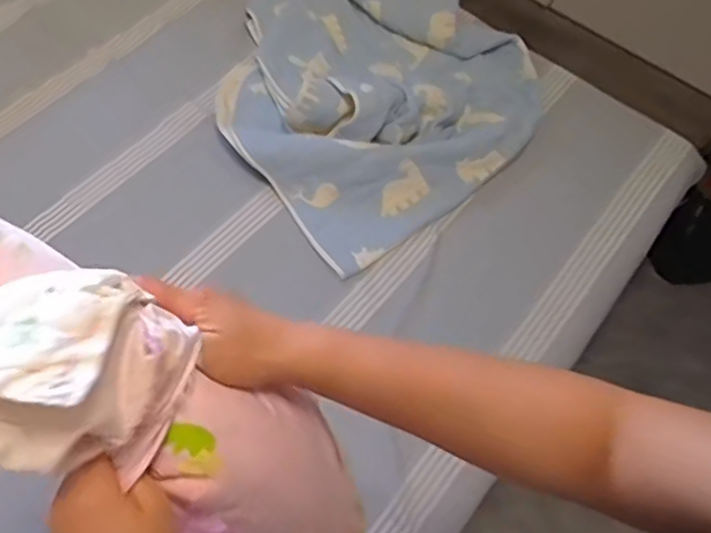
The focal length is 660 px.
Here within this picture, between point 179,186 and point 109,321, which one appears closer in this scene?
point 109,321

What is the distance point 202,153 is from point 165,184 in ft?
0.304

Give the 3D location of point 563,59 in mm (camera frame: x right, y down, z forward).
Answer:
(412, -420, 1373)

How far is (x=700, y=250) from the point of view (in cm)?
162.6

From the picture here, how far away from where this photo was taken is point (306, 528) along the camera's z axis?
0.476 metres

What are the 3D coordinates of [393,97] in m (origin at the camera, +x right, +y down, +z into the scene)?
(0.063, -0.295, 1.151)

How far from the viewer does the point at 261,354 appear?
1.393ft

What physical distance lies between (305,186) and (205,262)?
244 millimetres

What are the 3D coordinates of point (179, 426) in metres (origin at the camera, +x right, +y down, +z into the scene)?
(-0.105, 0.094, 0.395)

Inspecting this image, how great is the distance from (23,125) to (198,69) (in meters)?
0.351

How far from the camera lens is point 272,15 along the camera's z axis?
1268mm

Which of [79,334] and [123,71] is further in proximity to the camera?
[123,71]

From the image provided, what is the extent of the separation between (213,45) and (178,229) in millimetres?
359

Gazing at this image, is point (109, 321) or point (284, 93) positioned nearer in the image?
point (109, 321)

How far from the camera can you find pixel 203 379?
1.373 feet

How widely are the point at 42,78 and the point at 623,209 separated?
3.962 ft

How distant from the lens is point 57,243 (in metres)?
1.141

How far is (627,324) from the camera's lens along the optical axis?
1.678m

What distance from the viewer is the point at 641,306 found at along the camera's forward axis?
165.5 centimetres

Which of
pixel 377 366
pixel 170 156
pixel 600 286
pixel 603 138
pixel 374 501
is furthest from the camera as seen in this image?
pixel 600 286

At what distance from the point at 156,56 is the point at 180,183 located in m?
0.247

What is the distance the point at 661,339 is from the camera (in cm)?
169.0

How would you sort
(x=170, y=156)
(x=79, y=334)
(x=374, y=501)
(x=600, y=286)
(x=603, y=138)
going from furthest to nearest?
1. (x=600, y=286)
2. (x=603, y=138)
3. (x=170, y=156)
4. (x=374, y=501)
5. (x=79, y=334)
